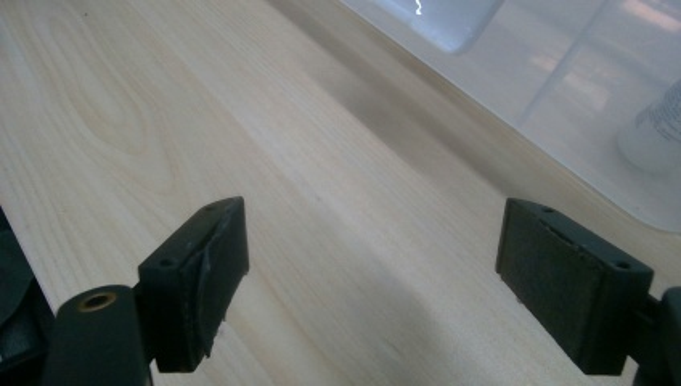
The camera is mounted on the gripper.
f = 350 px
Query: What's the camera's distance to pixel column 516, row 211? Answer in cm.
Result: 9.2 centimeters
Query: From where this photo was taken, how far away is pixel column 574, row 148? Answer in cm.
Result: 17.8 centimeters
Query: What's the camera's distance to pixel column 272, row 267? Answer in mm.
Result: 149 millimeters
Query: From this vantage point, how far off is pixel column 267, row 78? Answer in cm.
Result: 19.6 centimeters
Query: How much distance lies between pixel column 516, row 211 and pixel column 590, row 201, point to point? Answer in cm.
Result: 10.3 centimeters
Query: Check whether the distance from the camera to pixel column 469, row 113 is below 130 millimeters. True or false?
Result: False
